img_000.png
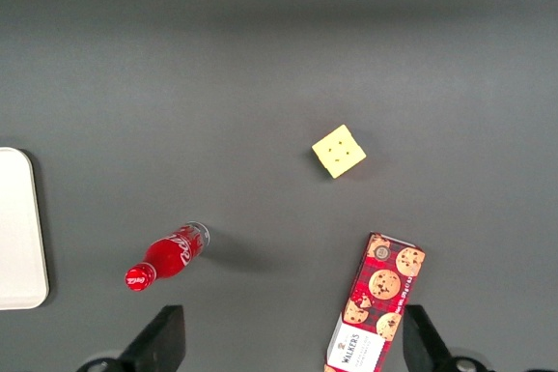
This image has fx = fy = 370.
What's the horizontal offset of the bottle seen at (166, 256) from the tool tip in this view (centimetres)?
Left: 17.9 centimeters.
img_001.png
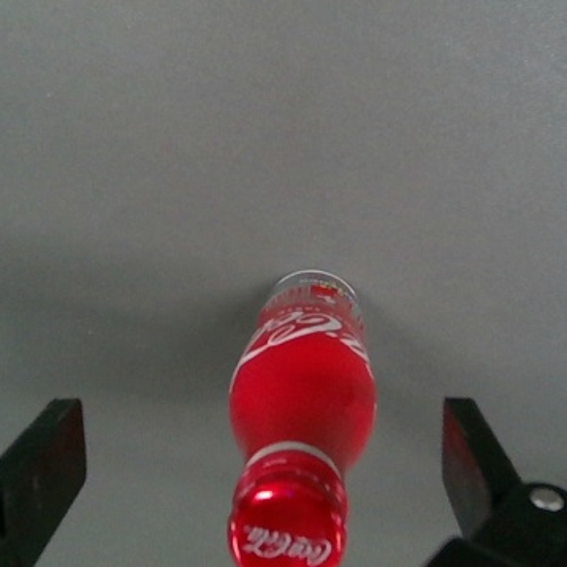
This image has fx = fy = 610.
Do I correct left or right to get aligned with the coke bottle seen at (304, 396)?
Right.
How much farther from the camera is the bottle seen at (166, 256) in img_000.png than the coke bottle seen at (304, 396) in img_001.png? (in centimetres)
28.6 centimeters.
